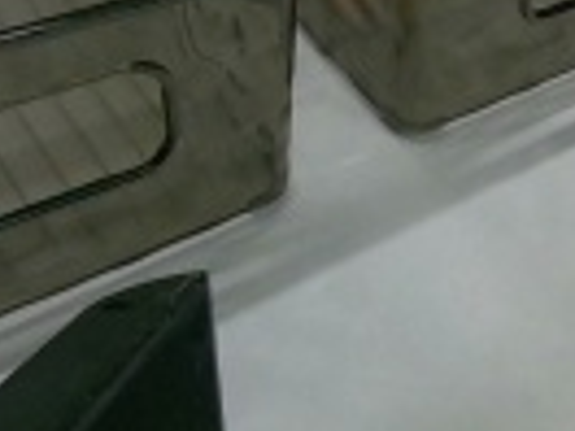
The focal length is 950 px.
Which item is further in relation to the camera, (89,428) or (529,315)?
(529,315)

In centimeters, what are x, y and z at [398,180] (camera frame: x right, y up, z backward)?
(3.1, 1.0, -25.9)

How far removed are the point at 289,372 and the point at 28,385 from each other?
145mm

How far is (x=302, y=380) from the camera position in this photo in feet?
0.721

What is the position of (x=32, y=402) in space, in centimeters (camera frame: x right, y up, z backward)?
(-1.9, -1.4, -7.7)

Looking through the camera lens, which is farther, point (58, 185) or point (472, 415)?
point (58, 185)

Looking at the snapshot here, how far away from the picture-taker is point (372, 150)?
0.266 meters

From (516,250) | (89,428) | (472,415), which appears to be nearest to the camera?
(89,428)

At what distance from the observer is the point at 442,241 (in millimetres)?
246

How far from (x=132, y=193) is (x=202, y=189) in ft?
0.061

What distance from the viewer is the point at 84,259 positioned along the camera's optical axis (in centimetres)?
22.9

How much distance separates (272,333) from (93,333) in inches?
5.62

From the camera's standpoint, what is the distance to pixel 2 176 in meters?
0.256

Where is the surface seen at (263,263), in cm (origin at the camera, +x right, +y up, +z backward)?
(-0.5, -1.2, -24.2)

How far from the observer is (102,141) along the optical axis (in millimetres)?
264

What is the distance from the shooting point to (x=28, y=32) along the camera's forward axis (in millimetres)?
176

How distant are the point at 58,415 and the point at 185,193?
0.157 metres

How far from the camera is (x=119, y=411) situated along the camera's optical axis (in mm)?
77

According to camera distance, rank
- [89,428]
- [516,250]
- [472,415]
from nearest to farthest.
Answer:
1. [89,428]
2. [472,415]
3. [516,250]

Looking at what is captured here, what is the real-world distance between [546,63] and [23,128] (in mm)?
145

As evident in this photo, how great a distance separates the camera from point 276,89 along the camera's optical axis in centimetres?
22.2

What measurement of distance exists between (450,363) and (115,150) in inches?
4.10

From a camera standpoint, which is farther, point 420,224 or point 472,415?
point 420,224
